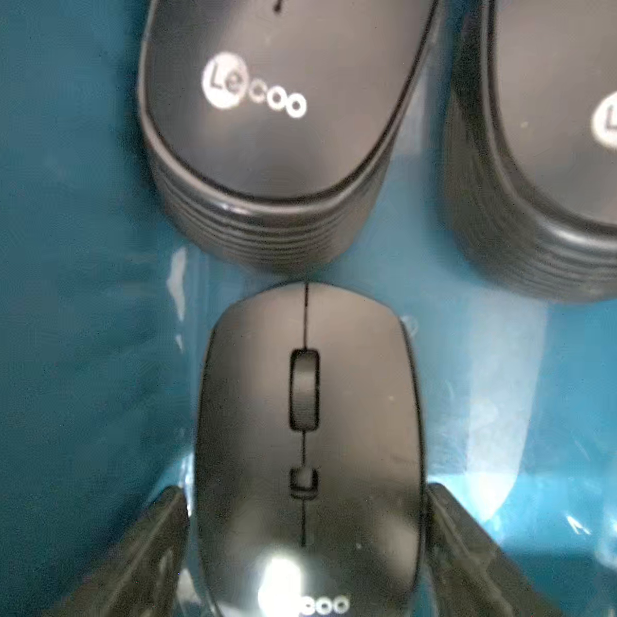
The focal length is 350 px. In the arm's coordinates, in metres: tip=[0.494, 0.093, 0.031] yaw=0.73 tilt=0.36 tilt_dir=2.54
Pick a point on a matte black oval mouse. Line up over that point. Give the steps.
Matte black oval mouse: at (306, 442)
Spot straight below the gripper: (304, 504)
Error right in the image ≈ 0.001 m
Error up in the image ≈ 0.024 m
Image right, in the arm's axes = (cos(yaw), sin(yaw)) = (cos(0.73), sin(0.73)) = (0.745, 0.667)
Image up, in the arm's axes = (-sin(yaw), cos(yaw)) = (-0.667, 0.745)
Move = error right × image right + error up × image up = 0.001 × (0.745, 0.667) + 0.024 × (-0.667, 0.745) = (-0.015, 0.019) m
Target = tip + move = (0.494, 0.093) + (-0.015, 0.019) = (0.479, 0.112) m
Length of the move = √((-0.015)² + 0.019²) = 0.024 m
Lined up before the move (within 0.02 m)? 0.024 ≥ 0.02, so no
